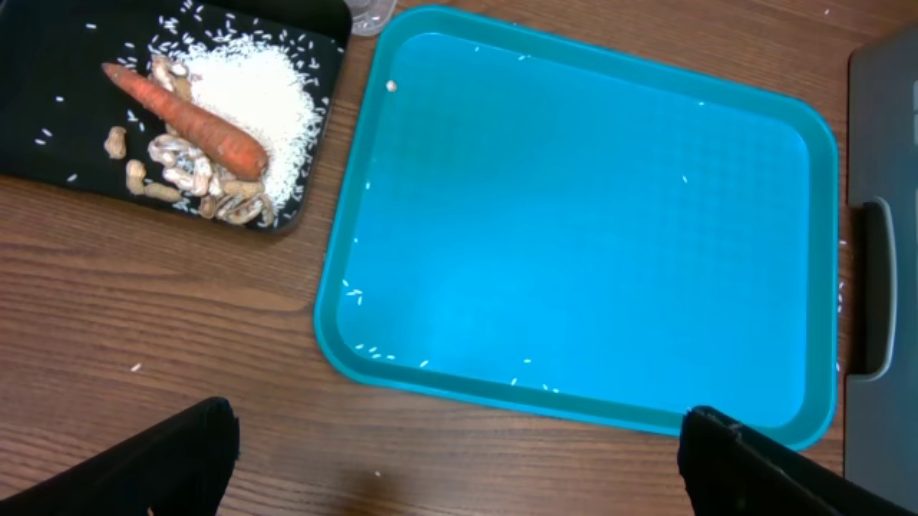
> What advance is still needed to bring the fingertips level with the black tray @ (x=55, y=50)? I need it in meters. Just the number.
0.302
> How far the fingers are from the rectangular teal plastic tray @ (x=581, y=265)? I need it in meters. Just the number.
0.296
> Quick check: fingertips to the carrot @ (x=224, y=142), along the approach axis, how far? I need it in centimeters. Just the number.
24.6
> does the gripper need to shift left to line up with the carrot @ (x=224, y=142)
Yes.
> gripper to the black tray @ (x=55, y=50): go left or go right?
left
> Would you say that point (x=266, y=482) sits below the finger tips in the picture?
Yes.
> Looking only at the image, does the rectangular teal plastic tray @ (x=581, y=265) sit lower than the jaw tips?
No.
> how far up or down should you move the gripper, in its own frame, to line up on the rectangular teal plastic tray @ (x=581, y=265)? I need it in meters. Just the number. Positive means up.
-0.097
